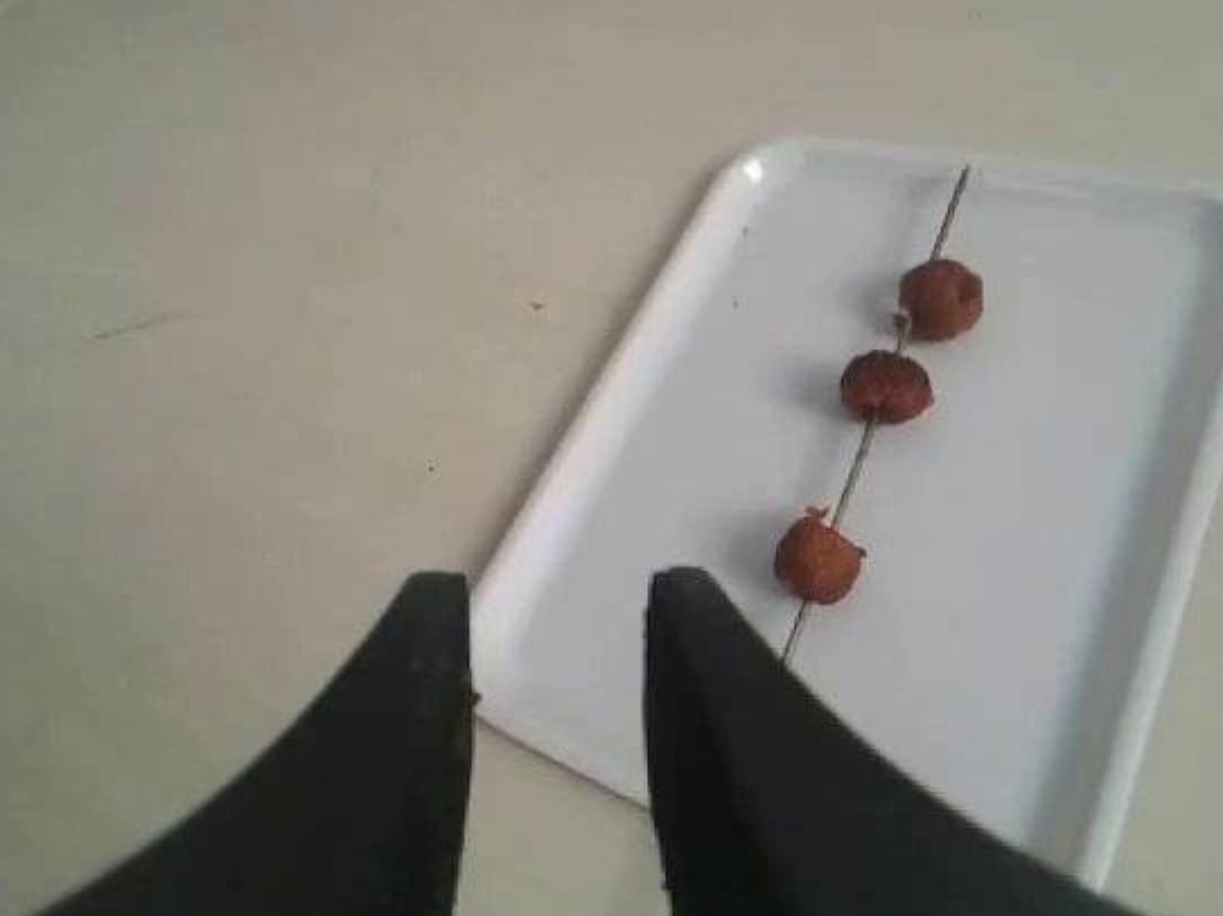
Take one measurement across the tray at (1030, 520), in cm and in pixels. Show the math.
Real span ≈ 19.6 cm
Opposite edges: (584, 406), (1193, 566)
Span in pixels = √((1193 - 584)² + (566 - 406)²) = 630 px
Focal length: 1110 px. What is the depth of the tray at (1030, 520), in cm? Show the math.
Distance from the camera = focal length · real span / span in pixels = 1110 · 19.6 / 630 = 34.5 cm
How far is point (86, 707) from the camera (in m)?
0.415
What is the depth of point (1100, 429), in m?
0.344
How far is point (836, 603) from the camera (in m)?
0.339
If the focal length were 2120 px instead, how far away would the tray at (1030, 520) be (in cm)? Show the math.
Distance from the camera = focal length · real span / span in pixels = 2120 · 19.6 / 630 = 66.0 cm
